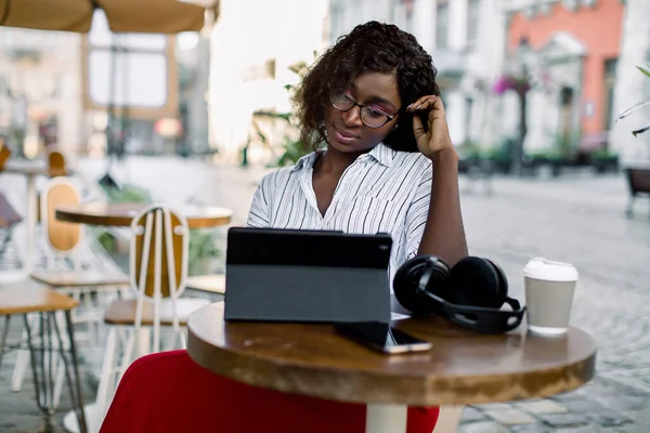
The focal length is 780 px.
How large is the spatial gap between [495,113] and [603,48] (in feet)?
13.9

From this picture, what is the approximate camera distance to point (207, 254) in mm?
6137

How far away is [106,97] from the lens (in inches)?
436

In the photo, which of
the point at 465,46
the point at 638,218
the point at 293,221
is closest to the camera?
the point at 293,221

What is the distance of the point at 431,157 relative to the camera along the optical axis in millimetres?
1767

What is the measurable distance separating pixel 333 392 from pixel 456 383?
0.54ft

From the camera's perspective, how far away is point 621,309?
17.5 feet

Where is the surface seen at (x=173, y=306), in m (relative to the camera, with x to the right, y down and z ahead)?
(-0.59, 0.35, 3.03)

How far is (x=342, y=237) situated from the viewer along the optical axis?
1.27 m

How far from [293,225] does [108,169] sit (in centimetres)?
721

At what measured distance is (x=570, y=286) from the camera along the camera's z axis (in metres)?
1.27

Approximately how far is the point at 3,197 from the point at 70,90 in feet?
142

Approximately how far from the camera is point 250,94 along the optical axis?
5.45 metres

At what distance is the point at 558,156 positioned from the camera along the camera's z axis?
68.3ft

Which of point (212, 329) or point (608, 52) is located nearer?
point (212, 329)

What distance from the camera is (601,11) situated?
21531 mm

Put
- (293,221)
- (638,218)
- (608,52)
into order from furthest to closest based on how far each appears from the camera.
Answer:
(608,52), (638,218), (293,221)

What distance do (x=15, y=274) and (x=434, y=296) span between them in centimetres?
372

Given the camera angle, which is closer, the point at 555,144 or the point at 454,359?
the point at 454,359

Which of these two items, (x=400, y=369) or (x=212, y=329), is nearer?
(x=400, y=369)

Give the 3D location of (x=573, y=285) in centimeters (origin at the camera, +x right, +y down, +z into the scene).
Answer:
(41, 11, 128)

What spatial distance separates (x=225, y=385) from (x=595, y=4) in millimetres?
22641

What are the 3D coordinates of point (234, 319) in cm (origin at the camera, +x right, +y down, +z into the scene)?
(-15, 18, 131)
